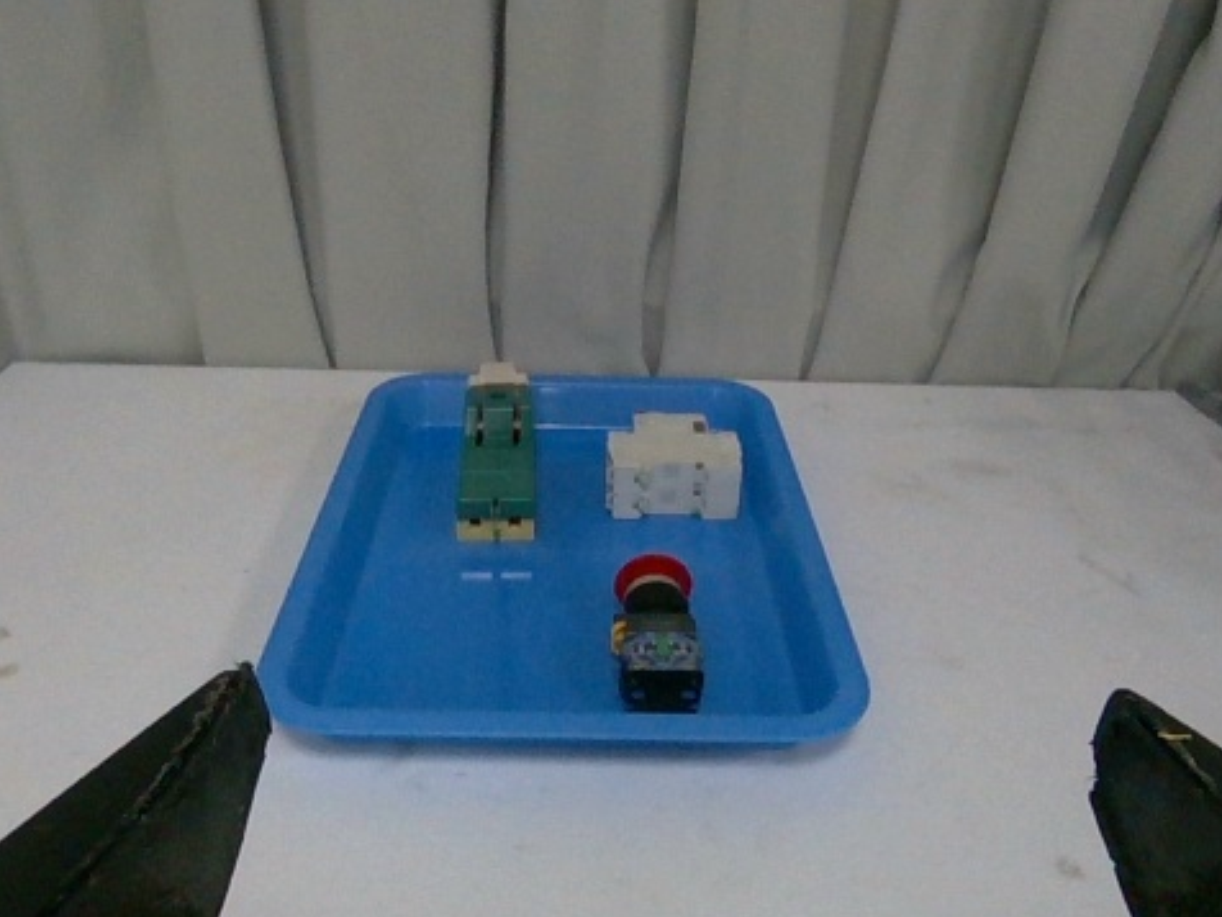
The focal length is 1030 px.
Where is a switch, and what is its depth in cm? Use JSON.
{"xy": [499, 458], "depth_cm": 59.5}
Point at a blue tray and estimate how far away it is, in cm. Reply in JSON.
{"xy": [447, 633], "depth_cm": 50.7}
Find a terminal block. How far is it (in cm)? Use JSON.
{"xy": [673, 473], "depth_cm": 58.3}
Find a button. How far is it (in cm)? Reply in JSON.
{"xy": [655, 633], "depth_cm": 45.9}
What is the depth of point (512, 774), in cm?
43.0
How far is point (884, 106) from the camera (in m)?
0.628
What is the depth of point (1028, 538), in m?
0.588
